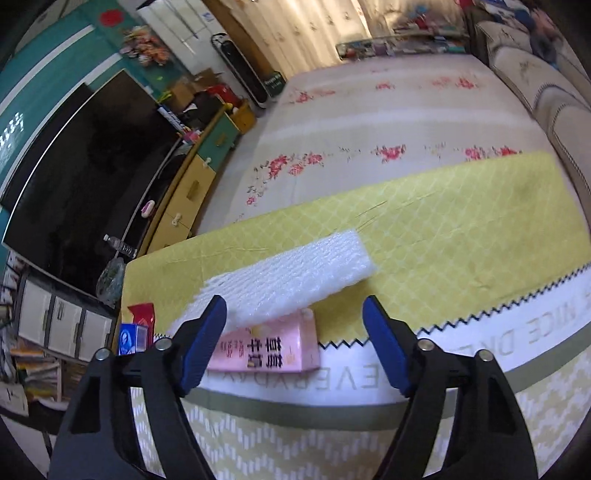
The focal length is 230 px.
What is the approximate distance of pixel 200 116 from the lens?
4.880 feet

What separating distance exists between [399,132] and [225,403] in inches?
44.57

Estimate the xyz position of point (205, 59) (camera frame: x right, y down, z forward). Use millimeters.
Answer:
(-822, -1713, 1480)

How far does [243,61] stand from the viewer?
153.3 cm

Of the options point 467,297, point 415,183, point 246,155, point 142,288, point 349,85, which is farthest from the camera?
point 246,155

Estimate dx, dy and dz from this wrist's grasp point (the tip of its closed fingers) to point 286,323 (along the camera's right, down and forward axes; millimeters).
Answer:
(-6, 16, 13)

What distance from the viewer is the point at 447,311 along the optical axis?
0.130 m

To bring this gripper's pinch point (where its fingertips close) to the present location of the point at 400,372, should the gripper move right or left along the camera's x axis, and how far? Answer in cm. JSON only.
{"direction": "right", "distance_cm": 3.7}

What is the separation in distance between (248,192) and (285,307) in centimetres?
109.1

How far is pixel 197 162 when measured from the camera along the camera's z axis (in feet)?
4.867

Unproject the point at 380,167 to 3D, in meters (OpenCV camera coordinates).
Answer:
(0.356, -0.310, 0.844)

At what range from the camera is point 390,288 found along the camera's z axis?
15.7 centimetres

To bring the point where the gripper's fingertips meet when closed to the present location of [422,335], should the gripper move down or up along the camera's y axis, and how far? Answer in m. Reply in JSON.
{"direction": "down", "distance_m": 0.030}

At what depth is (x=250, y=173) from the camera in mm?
1225

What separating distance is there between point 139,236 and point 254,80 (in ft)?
5.570

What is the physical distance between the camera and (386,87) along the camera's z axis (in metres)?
1.097

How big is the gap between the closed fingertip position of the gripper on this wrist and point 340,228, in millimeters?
82

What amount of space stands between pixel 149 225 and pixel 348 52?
2177mm

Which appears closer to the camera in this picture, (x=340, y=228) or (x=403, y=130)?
(x=340, y=228)

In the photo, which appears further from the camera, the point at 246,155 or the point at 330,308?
the point at 246,155

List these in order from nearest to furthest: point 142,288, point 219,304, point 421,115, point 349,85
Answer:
point 219,304
point 142,288
point 421,115
point 349,85

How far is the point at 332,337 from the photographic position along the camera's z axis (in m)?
0.161

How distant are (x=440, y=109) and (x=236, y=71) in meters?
1.709

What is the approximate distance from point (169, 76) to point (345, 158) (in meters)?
1.982

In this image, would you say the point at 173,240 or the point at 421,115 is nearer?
the point at 421,115

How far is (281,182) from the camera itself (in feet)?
3.479

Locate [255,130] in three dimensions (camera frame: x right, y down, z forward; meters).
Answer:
(-0.340, -1.013, 1.848)
